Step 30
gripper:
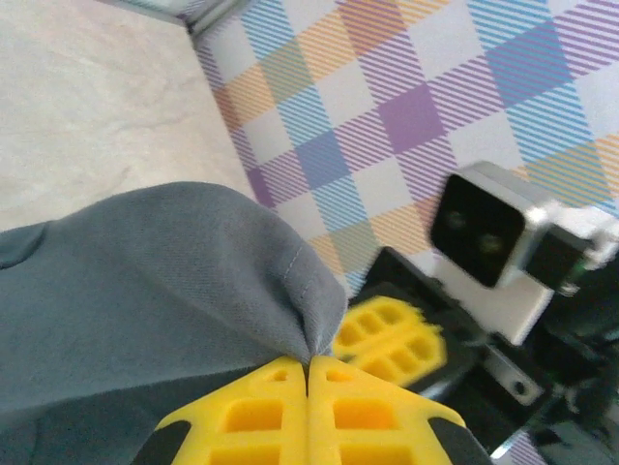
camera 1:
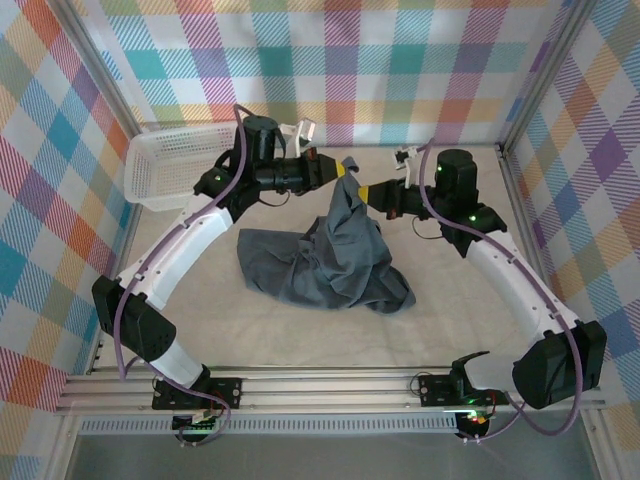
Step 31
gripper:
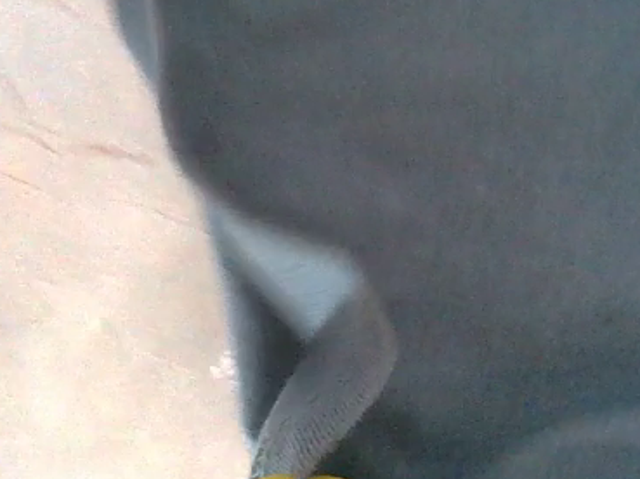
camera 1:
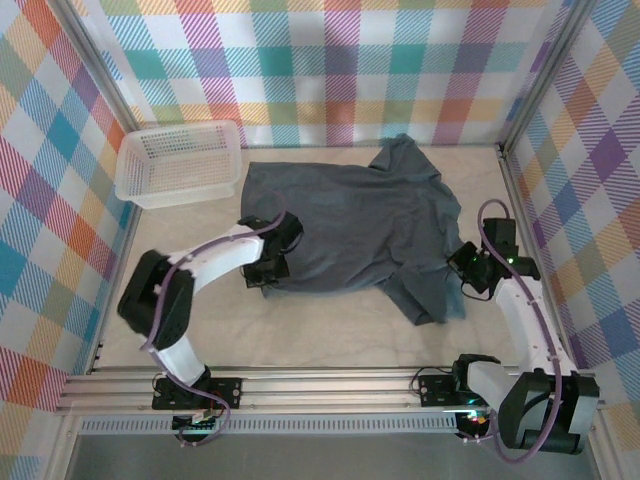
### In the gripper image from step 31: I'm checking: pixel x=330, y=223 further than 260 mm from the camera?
nope

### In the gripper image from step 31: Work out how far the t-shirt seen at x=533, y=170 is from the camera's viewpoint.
128 mm

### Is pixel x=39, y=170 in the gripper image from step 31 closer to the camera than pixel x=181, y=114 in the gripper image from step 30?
yep

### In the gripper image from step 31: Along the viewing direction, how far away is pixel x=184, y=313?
139 mm

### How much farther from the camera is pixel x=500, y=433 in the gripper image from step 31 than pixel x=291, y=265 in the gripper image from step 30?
32 mm

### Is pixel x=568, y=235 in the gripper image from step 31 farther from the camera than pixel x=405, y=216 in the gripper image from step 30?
nope

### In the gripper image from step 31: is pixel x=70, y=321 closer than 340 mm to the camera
yep

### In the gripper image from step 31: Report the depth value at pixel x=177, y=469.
149 mm

